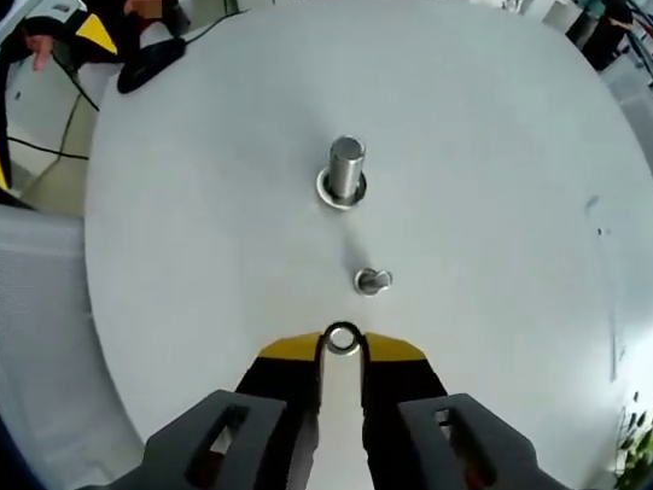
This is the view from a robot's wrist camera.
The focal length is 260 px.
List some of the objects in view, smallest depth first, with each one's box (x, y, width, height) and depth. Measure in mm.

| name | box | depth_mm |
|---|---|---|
| silver metal cylinder | [327, 136, 39, 64] | 129 |
| silver metal bolt | [355, 268, 37, 29] | 174 |
| black computer mouse | [117, 37, 69, 57] | 209 |

